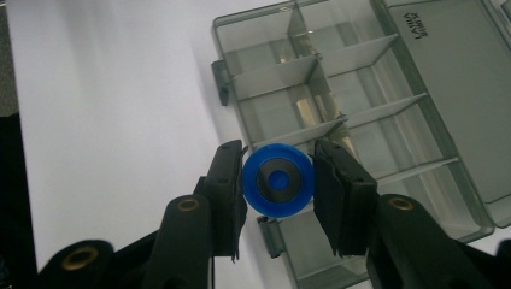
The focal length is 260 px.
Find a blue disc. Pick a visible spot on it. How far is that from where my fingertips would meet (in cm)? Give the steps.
Where the fingertips would meet: at (275, 159), depth ≈ 11.2 cm
Blue disc: at (275, 151), depth ≈ 8.9 cm
Ahead = object depth − fingertip depth = 8.9 − 11.2 = -2.3 cm
Right of the fingertips ≈ -0.2 cm
Down from the fingertips ≈ -0.4 cm
Distance = √(ahead² + right² + down²) = √((-2.3)² + (-0.2)² + (-0.4)²) = 2.3 cm
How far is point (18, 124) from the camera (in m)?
0.303
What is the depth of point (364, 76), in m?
0.228
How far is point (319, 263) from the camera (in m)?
0.192
